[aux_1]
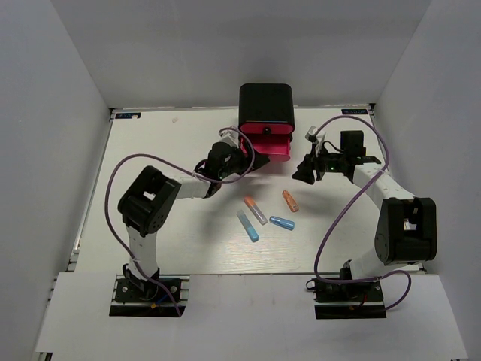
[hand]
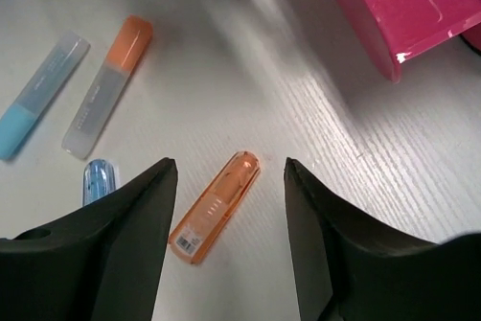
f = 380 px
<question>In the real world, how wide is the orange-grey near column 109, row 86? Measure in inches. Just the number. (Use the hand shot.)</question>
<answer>0.9</answer>
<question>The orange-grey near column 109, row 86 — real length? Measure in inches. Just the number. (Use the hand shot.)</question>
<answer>4.7</answer>
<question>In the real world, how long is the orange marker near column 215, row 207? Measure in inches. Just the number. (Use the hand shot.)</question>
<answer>3.4</answer>
